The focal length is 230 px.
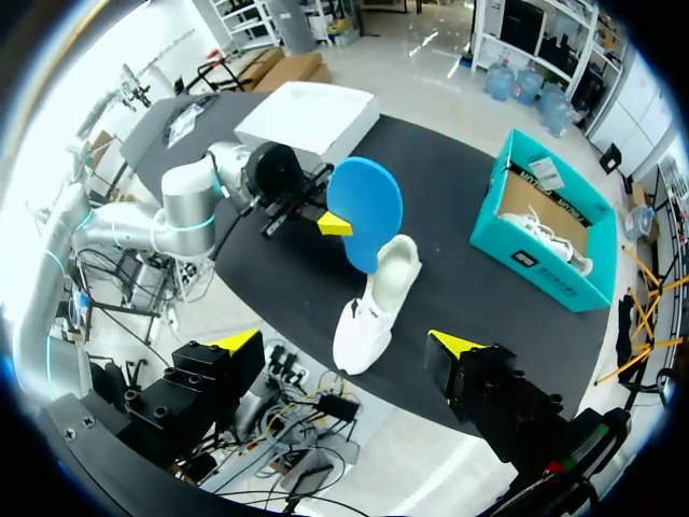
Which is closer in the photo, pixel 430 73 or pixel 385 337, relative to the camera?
pixel 385 337

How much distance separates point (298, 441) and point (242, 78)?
2.998 metres

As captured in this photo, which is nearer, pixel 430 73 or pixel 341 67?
pixel 430 73

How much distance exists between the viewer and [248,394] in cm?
87.1

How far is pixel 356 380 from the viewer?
17.40 inches

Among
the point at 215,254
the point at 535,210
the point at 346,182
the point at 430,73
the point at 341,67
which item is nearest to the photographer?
the point at 346,182

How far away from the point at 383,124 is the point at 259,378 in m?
1.286

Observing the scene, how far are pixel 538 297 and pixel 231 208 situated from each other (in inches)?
35.36

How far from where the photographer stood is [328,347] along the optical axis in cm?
47.4

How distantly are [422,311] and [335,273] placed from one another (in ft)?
0.702

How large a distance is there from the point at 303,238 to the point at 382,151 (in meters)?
0.331

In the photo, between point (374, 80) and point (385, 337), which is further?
point (374, 80)

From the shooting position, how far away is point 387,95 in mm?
1735

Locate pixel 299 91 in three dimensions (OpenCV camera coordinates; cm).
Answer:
(-17.2, -60.1, 67.5)

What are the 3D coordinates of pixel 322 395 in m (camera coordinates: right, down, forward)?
(-0.122, 0.722, 0.996)

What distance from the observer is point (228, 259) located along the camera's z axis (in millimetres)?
585

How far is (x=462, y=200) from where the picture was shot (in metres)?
0.516

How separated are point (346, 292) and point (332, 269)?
62 mm

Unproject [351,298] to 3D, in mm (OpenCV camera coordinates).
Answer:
(11, 99, 496)

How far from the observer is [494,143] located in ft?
4.609

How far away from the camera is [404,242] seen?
15.68 inches

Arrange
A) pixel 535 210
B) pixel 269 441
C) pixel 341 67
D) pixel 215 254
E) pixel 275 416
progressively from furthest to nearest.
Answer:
pixel 341 67, pixel 275 416, pixel 269 441, pixel 215 254, pixel 535 210

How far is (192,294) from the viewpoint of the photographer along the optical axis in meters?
1.453
